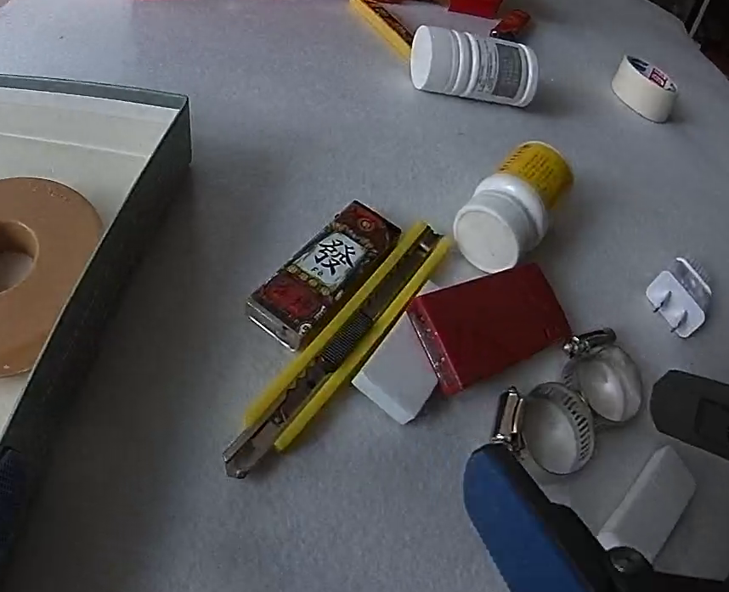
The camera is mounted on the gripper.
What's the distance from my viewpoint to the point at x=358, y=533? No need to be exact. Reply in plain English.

In this image, the depth of the point at x=358, y=533 is roughly 15cm.

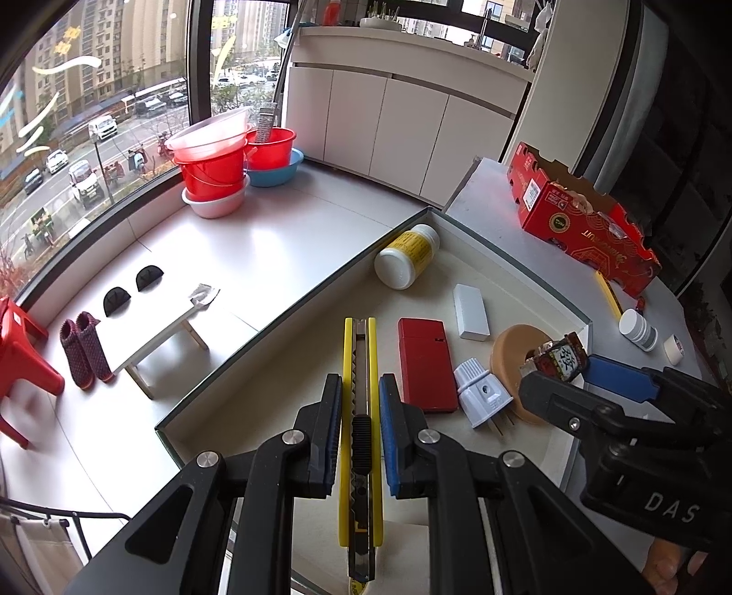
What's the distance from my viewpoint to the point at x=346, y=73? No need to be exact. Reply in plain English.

In this image, the depth of the point at x=346, y=73 is roughly 97cm.

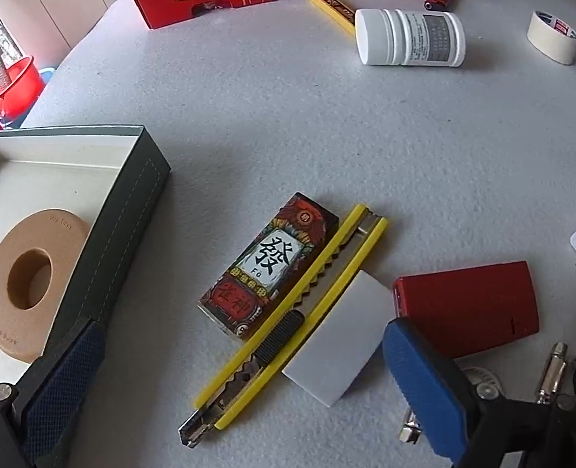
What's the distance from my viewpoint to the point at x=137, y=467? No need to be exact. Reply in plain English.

In this image, the depth of the point at x=137, y=467 is roughly 11cm.

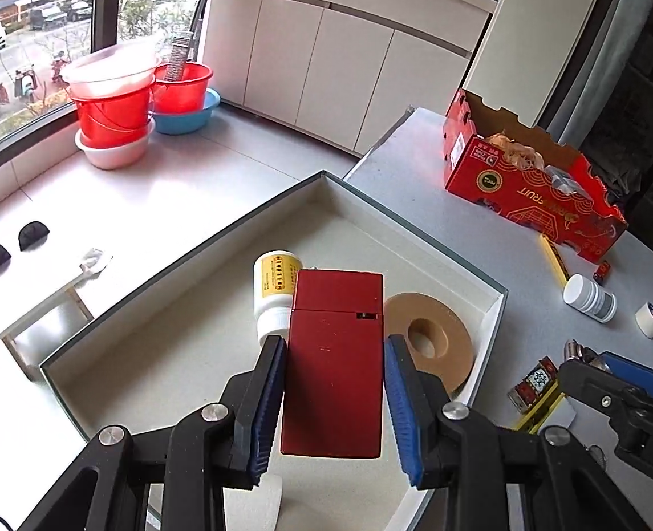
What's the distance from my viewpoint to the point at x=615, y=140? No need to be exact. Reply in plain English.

In this image, the depth of the point at x=615, y=140 is roughly 99cm.

